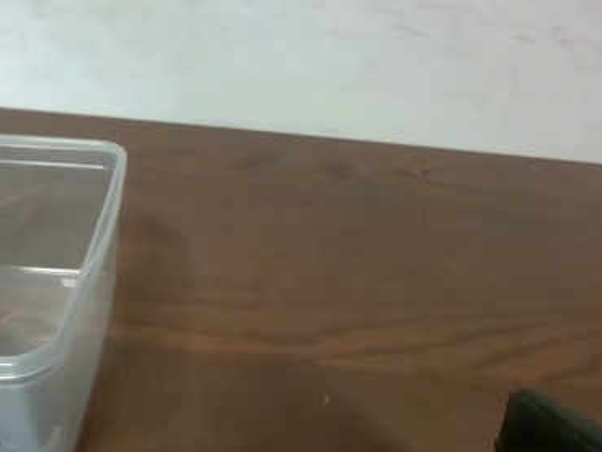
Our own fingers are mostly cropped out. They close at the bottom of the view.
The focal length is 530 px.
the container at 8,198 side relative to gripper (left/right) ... Left.
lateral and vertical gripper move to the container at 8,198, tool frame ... 15 centimeters to the left, 5 centimeters down.
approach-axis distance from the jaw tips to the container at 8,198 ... 25 centimeters.
